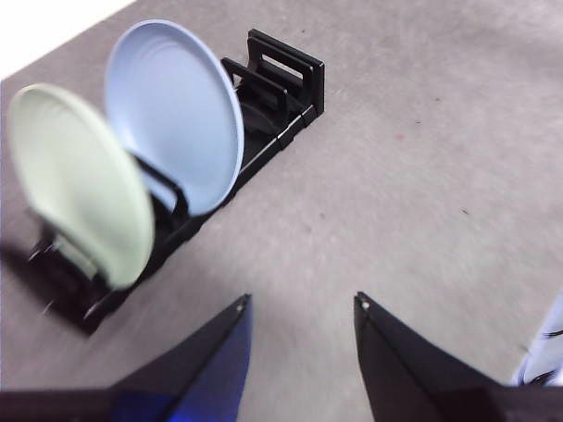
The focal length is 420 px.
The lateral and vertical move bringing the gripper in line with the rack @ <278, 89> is 3.0cm left and 4.6cm up.
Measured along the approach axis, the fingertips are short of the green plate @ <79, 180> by 29.2cm.
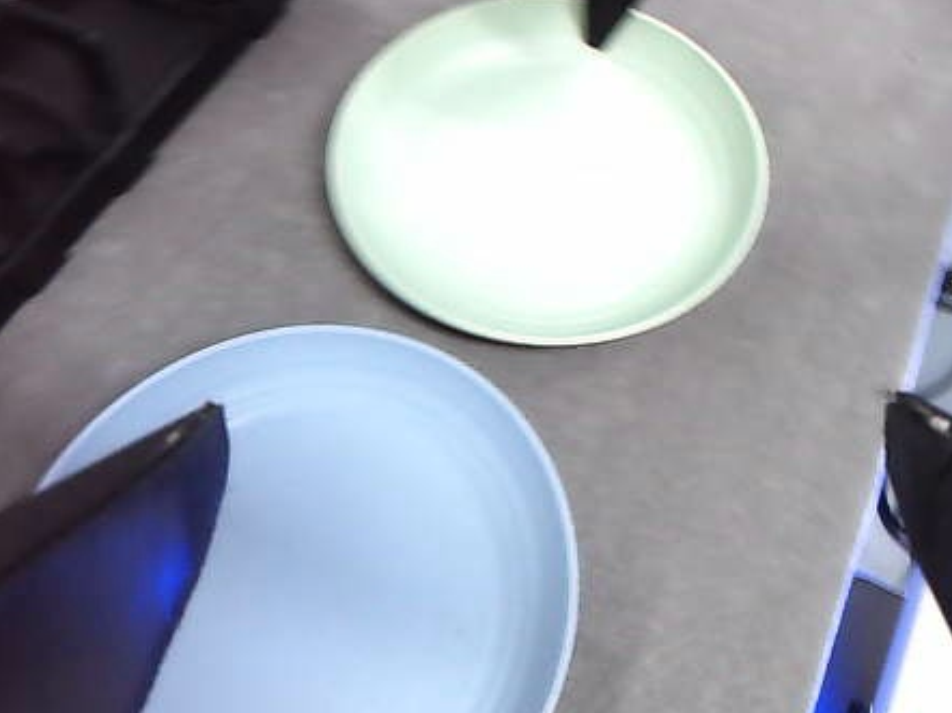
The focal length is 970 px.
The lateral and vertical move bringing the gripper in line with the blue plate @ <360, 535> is 7.5cm left and 16.6cm down.
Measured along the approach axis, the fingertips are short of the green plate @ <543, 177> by 33.5cm.
